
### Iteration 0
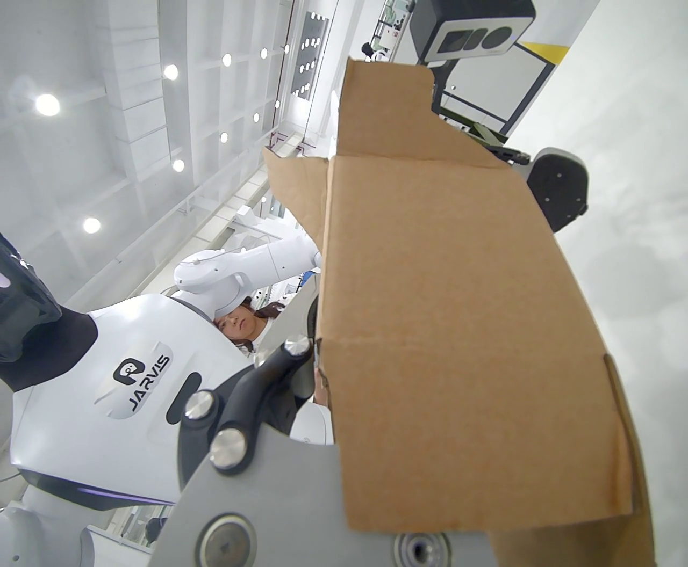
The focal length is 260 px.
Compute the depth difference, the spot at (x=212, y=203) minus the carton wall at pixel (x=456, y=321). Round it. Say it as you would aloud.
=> five hundred seventy-three centimetres
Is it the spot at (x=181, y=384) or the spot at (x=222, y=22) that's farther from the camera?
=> the spot at (x=222, y=22)
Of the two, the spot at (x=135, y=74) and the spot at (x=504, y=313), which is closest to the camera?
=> the spot at (x=504, y=313)
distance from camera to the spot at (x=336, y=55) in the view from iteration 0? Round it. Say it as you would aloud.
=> five hundred forty-eight centimetres

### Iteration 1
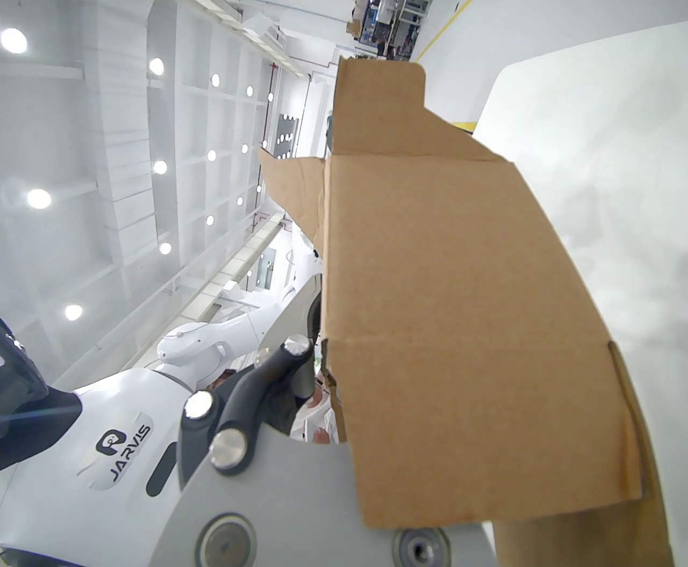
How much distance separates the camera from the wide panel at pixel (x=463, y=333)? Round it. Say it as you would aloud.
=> six centimetres

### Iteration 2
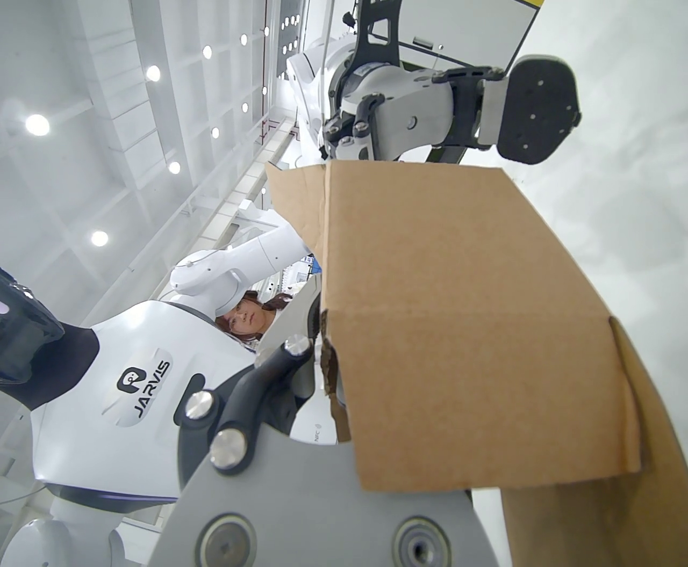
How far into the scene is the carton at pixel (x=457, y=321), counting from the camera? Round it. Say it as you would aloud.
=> six centimetres
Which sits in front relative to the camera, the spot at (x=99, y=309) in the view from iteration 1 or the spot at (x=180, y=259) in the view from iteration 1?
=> the spot at (x=99, y=309) in the view from iteration 1

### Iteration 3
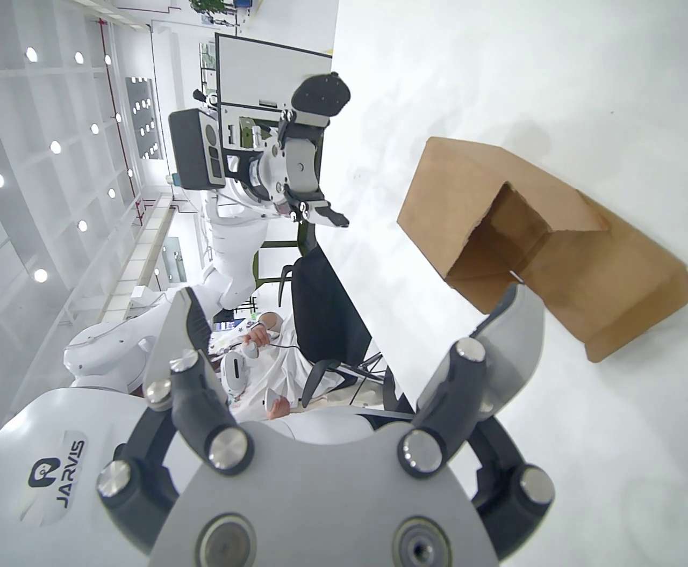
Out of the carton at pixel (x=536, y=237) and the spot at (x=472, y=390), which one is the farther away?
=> the carton at pixel (x=536, y=237)

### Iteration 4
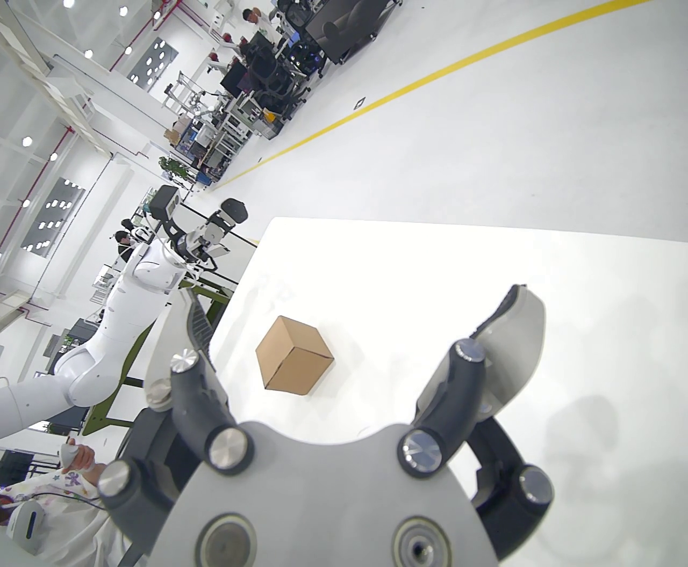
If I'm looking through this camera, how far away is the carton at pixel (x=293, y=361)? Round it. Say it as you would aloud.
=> thirty-seven centimetres
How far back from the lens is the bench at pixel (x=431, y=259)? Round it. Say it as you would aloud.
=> thirty-five centimetres
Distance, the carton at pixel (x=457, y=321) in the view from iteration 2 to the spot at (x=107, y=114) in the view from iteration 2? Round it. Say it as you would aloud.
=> five hundred forty-eight centimetres
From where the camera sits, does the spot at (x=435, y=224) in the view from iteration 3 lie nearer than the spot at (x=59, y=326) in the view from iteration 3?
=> yep
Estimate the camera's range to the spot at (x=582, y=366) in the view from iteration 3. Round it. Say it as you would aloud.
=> eighteen centimetres
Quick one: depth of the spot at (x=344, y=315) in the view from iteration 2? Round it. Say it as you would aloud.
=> six centimetres
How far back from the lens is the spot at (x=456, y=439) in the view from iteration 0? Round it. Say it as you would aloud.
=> five centimetres
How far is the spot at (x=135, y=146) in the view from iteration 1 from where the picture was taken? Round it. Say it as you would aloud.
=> four hundred twelve centimetres
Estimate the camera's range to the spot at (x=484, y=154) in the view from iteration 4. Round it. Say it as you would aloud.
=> one hundred fifteen centimetres
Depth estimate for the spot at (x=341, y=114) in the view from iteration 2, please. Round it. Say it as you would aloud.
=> nineteen centimetres
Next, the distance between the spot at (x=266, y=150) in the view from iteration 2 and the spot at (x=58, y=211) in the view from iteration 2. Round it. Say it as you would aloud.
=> four hundred forty-four centimetres
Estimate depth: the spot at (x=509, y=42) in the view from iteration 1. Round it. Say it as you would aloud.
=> one hundred fifty centimetres
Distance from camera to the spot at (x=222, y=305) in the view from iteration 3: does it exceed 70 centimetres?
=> nope
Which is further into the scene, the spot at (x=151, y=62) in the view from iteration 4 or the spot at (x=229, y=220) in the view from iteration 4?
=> the spot at (x=151, y=62) in the view from iteration 4
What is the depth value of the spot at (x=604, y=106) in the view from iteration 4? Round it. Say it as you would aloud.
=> eighty-three centimetres
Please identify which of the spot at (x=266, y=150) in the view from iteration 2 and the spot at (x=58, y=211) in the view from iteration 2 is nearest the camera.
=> the spot at (x=58, y=211) in the view from iteration 2
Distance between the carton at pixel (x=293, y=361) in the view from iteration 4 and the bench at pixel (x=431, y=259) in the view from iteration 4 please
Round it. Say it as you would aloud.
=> twenty-five centimetres
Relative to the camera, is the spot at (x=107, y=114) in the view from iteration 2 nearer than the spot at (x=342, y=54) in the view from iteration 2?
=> nope
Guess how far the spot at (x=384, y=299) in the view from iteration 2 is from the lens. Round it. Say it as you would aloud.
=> seven centimetres
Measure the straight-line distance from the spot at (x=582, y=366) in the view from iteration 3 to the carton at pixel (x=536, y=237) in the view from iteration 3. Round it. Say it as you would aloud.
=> ten centimetres
